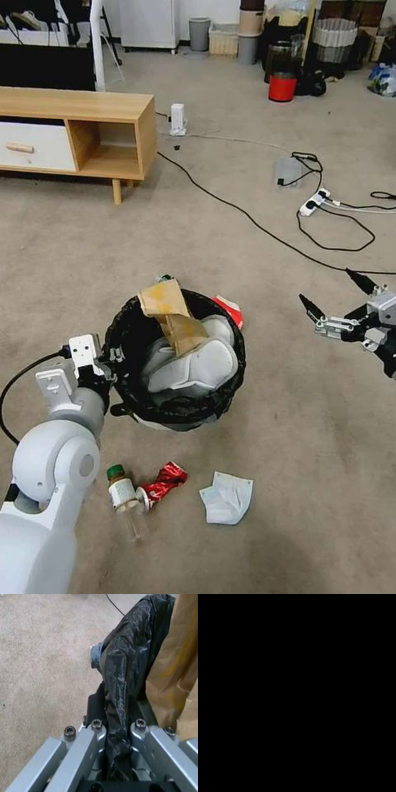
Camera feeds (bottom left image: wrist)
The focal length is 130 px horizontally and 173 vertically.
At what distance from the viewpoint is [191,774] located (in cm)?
5.9

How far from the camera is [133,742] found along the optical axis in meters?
0.091

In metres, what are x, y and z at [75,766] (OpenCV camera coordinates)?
(-0.011, 0.026, 0.064)

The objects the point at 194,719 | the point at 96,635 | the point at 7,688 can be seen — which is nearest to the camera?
the point at 194,719

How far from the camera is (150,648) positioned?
0.145 meters

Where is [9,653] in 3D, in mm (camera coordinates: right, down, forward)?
(-392, -128, 578)

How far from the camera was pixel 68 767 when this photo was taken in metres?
0.064

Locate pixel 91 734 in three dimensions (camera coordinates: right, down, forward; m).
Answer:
(-0.004, 0.019, 0.082)

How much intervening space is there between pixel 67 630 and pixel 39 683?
1.195ft

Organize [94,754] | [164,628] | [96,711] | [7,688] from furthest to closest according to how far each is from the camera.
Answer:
[7,688], [164,628], [96,711], [94,754]

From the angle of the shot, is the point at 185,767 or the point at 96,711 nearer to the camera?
the point at 185,767

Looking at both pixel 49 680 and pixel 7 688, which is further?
pixel 49 680

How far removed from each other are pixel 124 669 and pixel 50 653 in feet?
2.059

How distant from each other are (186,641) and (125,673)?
8.8cm

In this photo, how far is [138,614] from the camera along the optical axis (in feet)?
0.405

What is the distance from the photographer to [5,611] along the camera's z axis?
718mm

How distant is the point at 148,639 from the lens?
0.137 metres

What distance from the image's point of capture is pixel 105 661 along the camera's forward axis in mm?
109

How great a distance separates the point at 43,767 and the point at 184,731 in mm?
174

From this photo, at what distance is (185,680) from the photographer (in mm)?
168

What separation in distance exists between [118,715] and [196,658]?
0.404 feet

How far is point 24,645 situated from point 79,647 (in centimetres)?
27.6

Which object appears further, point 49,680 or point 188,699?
point 49,680
